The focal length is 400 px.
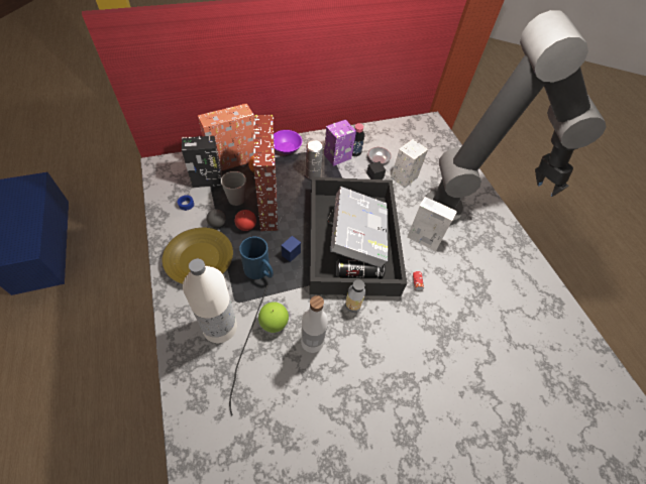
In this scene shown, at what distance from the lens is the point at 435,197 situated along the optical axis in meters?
1.26

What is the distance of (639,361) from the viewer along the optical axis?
2.01 m

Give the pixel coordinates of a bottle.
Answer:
(314, 326)

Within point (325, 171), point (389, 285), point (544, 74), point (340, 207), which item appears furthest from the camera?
point (325, 171)

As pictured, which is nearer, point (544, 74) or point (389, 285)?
point (544, 74)

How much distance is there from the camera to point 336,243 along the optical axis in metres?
1.06

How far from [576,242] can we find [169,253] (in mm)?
2374

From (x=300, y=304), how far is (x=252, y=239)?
0.22m

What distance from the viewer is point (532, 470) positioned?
897 mm

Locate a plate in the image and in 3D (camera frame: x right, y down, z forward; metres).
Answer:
[197, 247], at (-0.371, 0.016, 1.174)

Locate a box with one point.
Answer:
(409,162)

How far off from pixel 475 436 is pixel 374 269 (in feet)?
1.54

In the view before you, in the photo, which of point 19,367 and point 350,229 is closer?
point 350,229

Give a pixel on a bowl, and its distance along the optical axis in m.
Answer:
(287, 141), 1.458 m

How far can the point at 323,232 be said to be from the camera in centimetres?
123.6

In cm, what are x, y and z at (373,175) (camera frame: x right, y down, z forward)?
(17.3, -22.5, 135.0)

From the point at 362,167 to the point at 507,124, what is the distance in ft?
1.75

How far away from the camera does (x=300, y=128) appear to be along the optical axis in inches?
61.81

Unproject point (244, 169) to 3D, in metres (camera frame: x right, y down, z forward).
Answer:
(-0.270, -0.249, 1.371)

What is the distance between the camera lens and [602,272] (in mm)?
2313

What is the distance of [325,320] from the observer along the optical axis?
0.91 m
